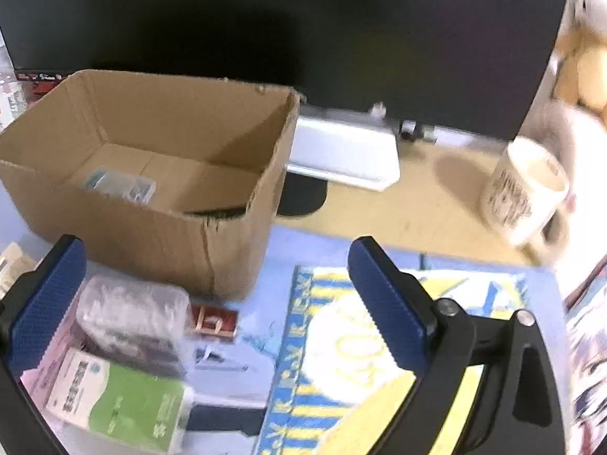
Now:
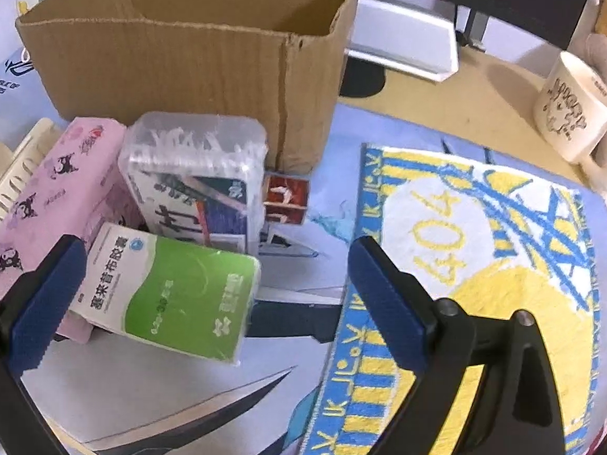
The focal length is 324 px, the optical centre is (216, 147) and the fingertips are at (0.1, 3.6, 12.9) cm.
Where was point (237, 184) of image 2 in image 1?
[164, 341]
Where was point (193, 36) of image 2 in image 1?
[134, 210]
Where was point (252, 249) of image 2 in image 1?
[186, 371]
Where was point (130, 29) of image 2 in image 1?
[88, 195]
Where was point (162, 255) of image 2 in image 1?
[114, 378]
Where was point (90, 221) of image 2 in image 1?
[59, 347]
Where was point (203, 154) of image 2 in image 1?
[139, 314]
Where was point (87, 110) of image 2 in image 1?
[52, 232]
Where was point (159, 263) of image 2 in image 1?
[112, 383]
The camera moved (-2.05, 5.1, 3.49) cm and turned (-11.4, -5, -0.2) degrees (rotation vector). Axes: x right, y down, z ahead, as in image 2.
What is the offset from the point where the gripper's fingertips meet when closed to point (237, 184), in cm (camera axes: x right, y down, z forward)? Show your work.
Match in image 1: (164, 341)
Lens distortion: too large to triangulate
Depth by eye ≈ 11.6 cm
Right of the camera = (x - centre x) × depth / focal length = (237 - 216) × 11.6 / 324 = 0.8 cm
Down from the camera = (y - centre y) × depth / focal length = (184 - 147) × 11.6 / 324 = 1.3 cm
From the fingertips = (right, down, depth) - fingertips = (0.8, 1.3, 11.6) - (0.1, 3.6, 12.9) = (0.7, -2.3, -1.3) cm
Between the fingers? no
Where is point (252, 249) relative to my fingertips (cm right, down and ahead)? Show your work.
Match in image 1: (186, 371)
Lens distortion: too large to triangulate
Depth by eye ≈ 15.6 cm
Right of the camera ≈ 1.8 cm
Down from the camera ≈ 5.1 cm
From the fingertips = (right, down, depth) - fingertips = (1.8, 5.1, 15.6) - (0.1, 3.6, 12.9) = (1.7, 1.5, 2.7) cm
Between the fingers? no
